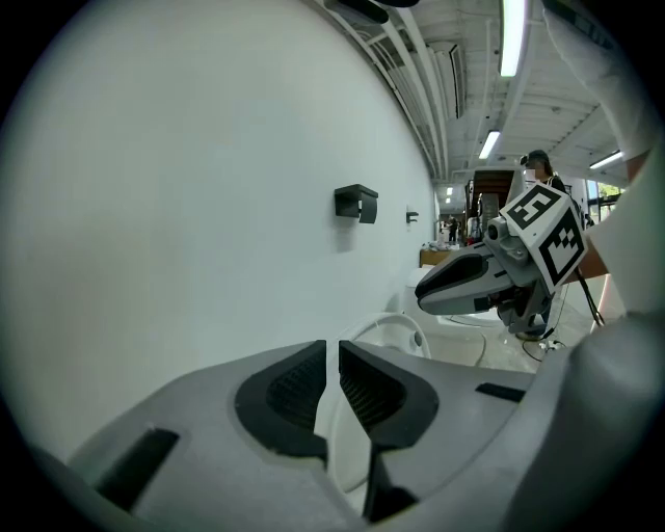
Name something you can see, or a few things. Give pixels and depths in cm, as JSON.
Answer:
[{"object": "black fitting", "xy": [357, 204], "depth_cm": 53.0}]

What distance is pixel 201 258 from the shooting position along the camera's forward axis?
0.855 feet

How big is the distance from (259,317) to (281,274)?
12.6cm

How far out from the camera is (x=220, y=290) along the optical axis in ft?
0.969

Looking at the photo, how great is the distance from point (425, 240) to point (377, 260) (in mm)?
2185

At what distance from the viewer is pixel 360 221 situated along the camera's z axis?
547 mm

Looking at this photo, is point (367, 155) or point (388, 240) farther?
point (388, 240)

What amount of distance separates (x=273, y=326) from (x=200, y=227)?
0.305 meters

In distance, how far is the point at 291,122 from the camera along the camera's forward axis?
0.376m

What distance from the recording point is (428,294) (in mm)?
154

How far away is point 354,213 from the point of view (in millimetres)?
545

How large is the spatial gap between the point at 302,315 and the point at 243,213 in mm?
342

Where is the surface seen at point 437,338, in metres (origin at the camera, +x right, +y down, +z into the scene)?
(0.736, 0.508, 0.914)

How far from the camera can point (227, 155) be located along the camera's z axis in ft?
0.879

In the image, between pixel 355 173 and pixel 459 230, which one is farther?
pixel 459 230

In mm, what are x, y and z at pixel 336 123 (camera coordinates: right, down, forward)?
(18, -599, 528)

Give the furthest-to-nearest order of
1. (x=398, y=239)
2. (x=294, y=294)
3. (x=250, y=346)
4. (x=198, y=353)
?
(x=398, y=239) → (x=294, y=294) → (x=250, y=346) → (x=198, y=353)

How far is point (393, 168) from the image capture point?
108.5cm
